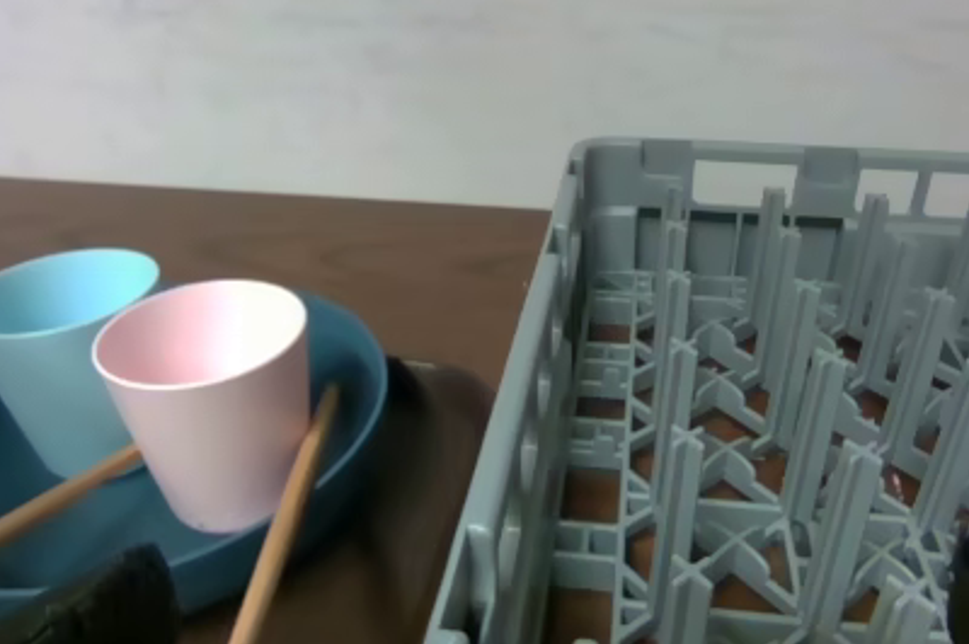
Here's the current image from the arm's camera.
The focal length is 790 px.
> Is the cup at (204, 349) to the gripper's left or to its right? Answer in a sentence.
Aligning the TCP with the cup at (204, 349) requires a shift to the left.
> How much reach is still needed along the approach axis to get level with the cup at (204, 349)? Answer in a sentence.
The approach-axis offset between the TCP and the cup at (204, 349) is 8.7 inches.
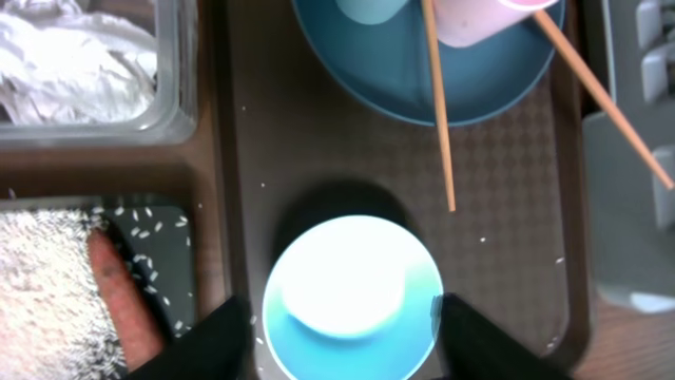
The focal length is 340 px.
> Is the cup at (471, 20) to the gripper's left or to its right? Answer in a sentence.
Aligning the TCP with the cup at (471, 20) requires a shift to the right.
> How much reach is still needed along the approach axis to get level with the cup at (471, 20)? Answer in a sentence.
The approach-axis offset between the TCP and the cup at (471, 20) is 7.2 inches.
